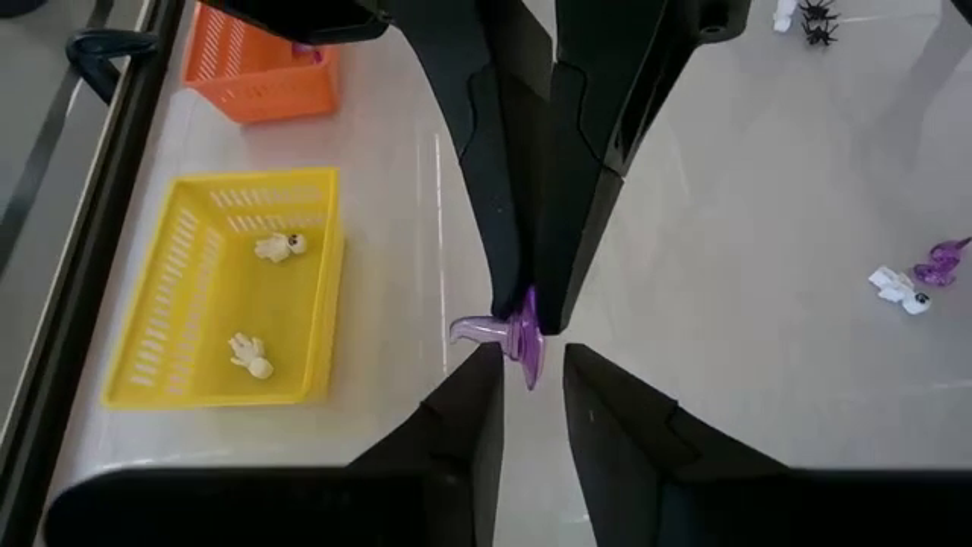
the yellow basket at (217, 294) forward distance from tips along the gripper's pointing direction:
217mm.
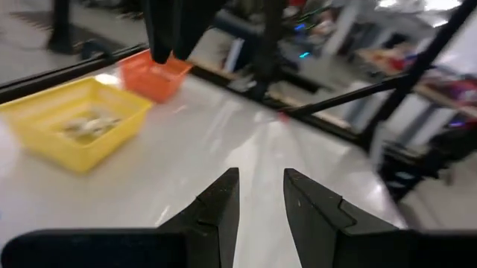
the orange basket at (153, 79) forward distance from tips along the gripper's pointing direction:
393mm.
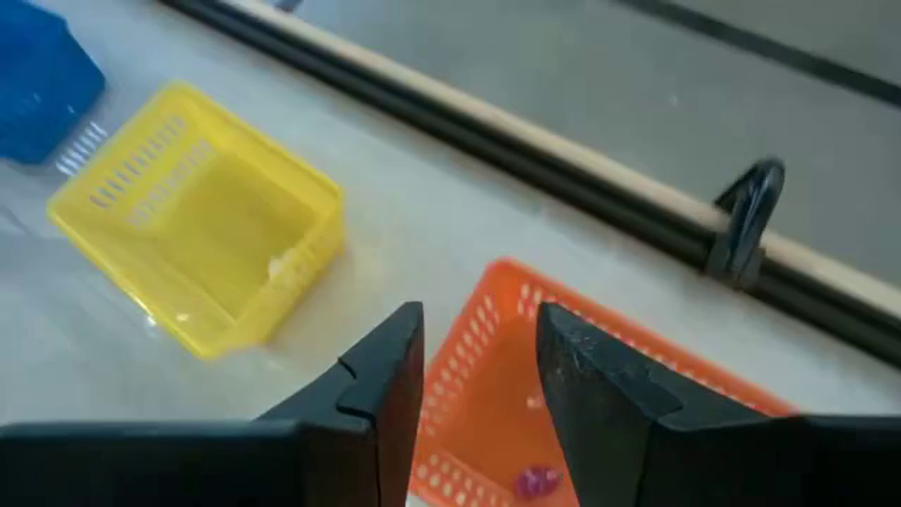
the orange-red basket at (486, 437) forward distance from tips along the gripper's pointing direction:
102mm.
